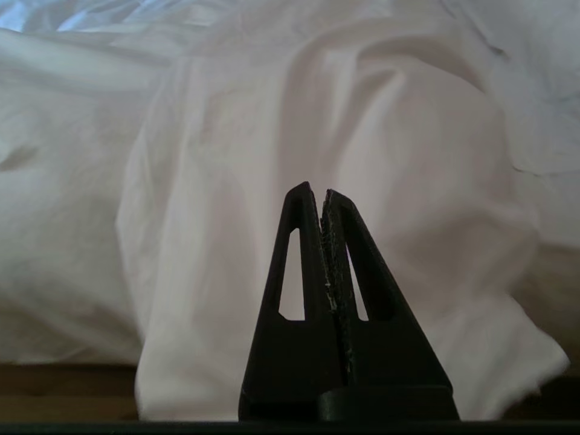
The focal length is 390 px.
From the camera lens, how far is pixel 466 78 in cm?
34.4

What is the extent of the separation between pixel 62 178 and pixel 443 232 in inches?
12.91

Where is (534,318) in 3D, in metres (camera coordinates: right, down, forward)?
(0.256, 0.106, 0.402)

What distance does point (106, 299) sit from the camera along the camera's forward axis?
347 mm

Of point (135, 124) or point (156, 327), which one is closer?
point (156, 327)

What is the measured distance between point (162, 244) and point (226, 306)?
0.305ft

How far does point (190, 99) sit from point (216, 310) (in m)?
0.182

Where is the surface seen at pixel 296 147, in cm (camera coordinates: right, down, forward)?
(0.5, -4.7, 26.3)

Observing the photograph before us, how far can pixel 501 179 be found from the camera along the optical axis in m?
0.279

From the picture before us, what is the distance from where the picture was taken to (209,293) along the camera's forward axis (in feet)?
0.791

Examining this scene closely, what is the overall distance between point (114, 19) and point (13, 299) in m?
0.580

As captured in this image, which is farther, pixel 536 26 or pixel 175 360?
pixel 536 26

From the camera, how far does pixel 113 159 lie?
359mm

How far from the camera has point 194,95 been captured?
1.053 ft

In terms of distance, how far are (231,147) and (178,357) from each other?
146mm

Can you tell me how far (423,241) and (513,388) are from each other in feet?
0.342

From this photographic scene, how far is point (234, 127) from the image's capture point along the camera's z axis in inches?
11.33

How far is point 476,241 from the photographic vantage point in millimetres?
249

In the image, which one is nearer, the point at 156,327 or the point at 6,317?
the point at 156,327

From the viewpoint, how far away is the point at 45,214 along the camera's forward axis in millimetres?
349

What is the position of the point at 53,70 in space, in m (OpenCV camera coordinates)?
(-0.275, -0.170, 0.451)
